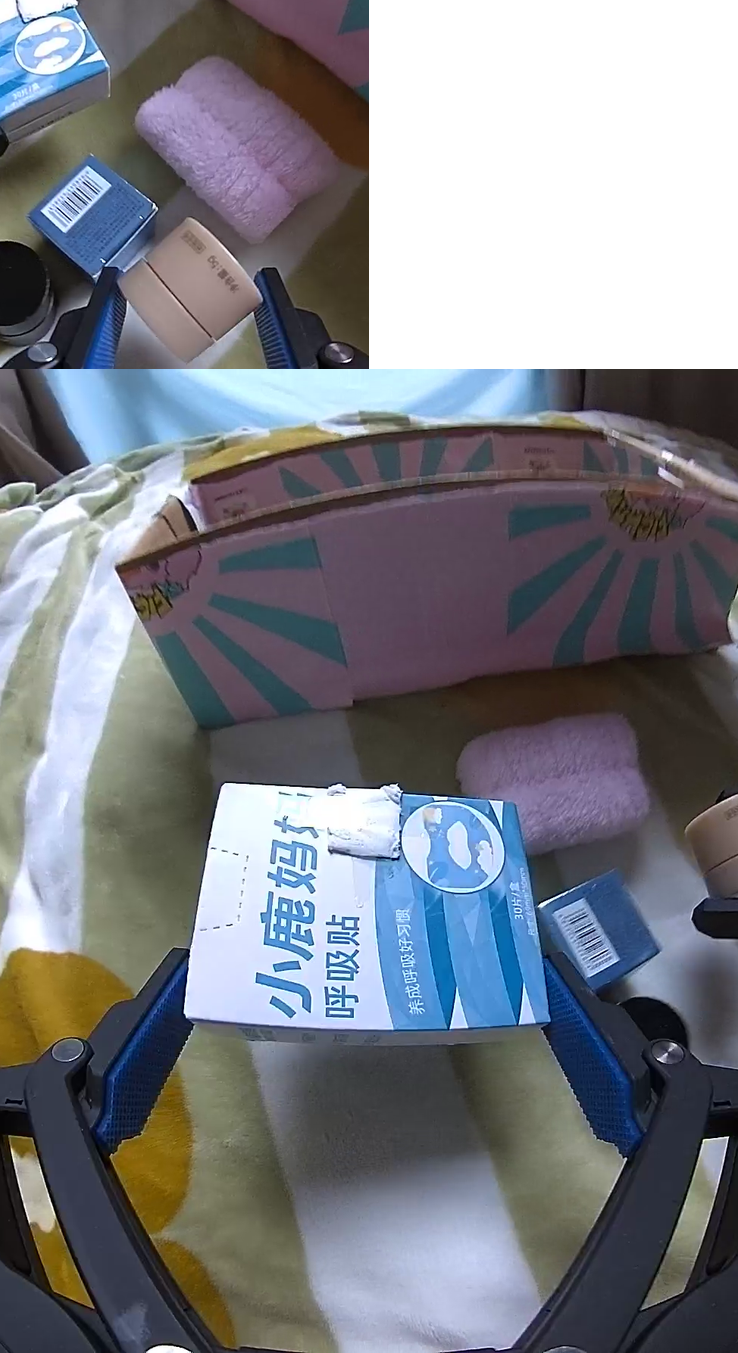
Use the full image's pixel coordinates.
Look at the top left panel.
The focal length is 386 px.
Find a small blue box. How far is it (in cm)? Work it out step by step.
Location: (95, 215)
Edges: (63, 255), (129, 183)
Size in pixels = √((129 − 63)² + (255 − 183)²) = 98 px
True size ≈ 3.5 cm
Depth = focal length × true size ÷ size in pixels = 386 × 3.5 ÷ 98 = 13.8 cm
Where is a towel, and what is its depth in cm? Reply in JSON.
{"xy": [237, 144], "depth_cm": 14.1}
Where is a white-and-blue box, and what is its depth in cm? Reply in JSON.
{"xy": [17, 43], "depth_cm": 13.8}
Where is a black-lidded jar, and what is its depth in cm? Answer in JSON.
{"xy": [7, 295], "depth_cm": 11.9}
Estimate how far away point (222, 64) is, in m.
0.155
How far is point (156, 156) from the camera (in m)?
0.172
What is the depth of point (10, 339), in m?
0.123
